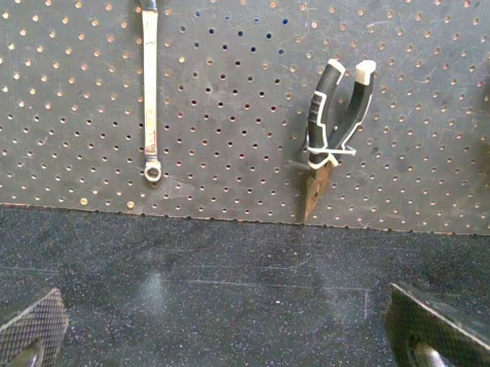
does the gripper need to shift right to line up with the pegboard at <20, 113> Nope
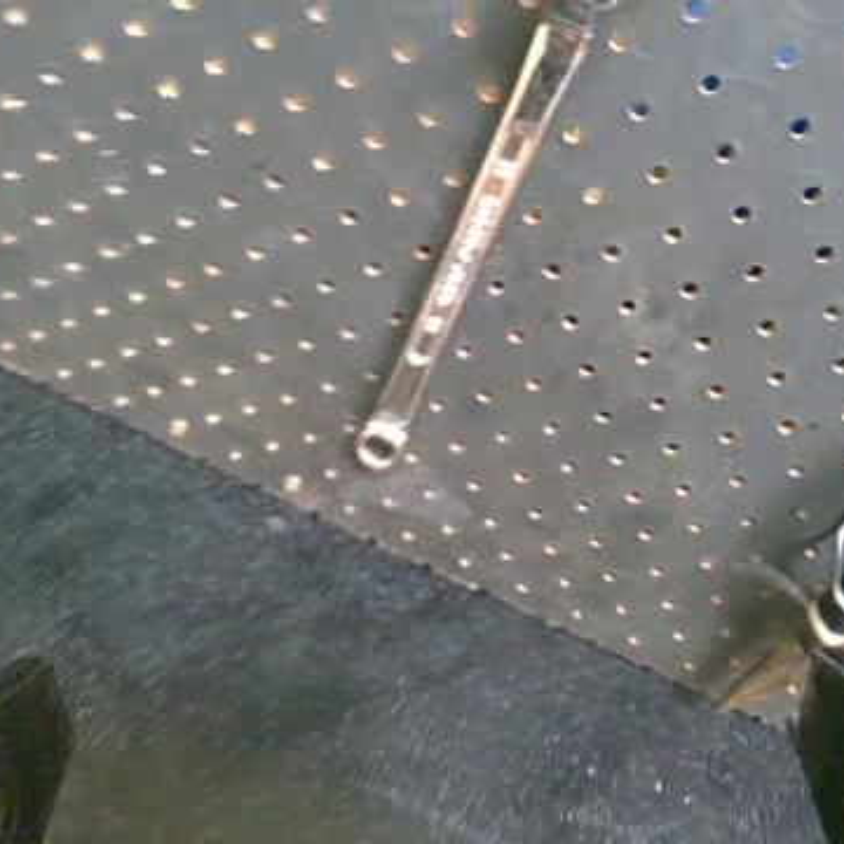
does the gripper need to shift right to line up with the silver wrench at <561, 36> Yep
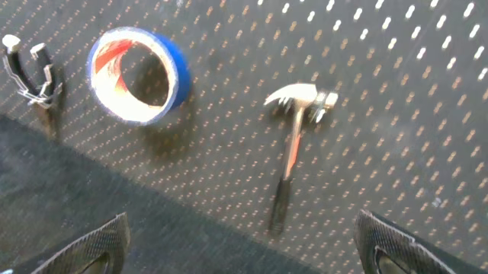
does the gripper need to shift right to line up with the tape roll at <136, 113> Nope
